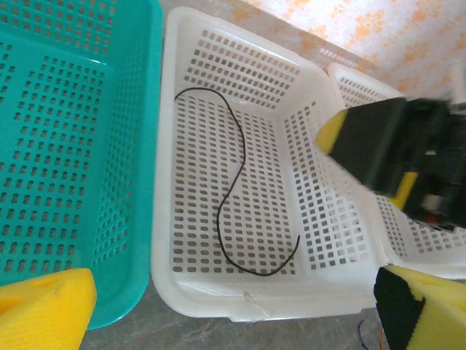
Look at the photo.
I need the distance from the fingertips to the teal basket seen at <80, 60>. Measure in meters. Roughly is fine. Digits only.

0.38

Determine if the end effector, advanced 0.44 m along its pointing direction, would still be short of the white basket seen at <292, 192>. (Y/N)

N

Must the jaws be moved left so they line up with the white basket seen at <292, 192>? (Y/N)

N

